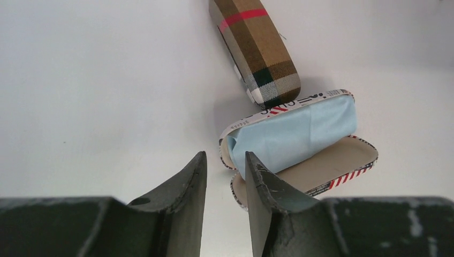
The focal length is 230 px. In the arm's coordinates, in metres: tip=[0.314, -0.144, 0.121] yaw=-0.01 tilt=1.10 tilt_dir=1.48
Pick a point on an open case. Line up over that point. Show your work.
Open case: at (337, 160)
Going straight down, the gripper lands at: (211, 166)
Offset right in the picture ≈ 0.132 m
Offset up in the picture ≈ 0.003 m
Picture right, in the arm's axes = (cos(yaw), sin(yaw)) = (cos(-0.01), sin(-0.01)) = (1.000, -0.010)
Picture up, in the arm's axes = (-sin(yaw), cos(yaw)) = (0.010, 1.000)
Move = offset right × picture right + offset up × picture up = 0.132 × (1.000, -0.010) + 0.003 × (0.010, 1.000) = (0.132, 0.002) m
New position = tip + move = (0.314, -0.144) + (0.132, 0.002) = (0.446, -0.142) m
Length of the move = √(0.132² + 0.002²) = 0.132 m
Lined up before moving (within 0.02 m)? 0.132 ≥ 0.02, so no
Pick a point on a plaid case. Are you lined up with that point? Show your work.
Plaid case: at (257, 48)
Going straight down, the gripper lands at: (211, 166)
Offset right in the picture ≈ 0.045 m
Offset up in the picture ≈ 0.123 m
Picture right, in the arm's axes = (cos(yaw), sin(yaw)) = (cos(-0.01), sin(-0.01)) = (1.000, -0.010)
Picture up, in the arm's axes = (-sin(yaw), cos(yaw)) = (0.010, 1.000)
Move = offset right × picture right + offset up × picture up = 0.045 × (1.000, -0.010) + 0.123 × (0.010, 1.000) = (0.046, 0.123) m
New position = tip + move = (0.314, -0.144) + (0.046, 0.123) = (0.360, -0.021) m
Length of the move = √(0.046² + 0.123²) = 0.131 m
Lined up (within 0.02 m)? 0.131 ≥ 0.02, so no
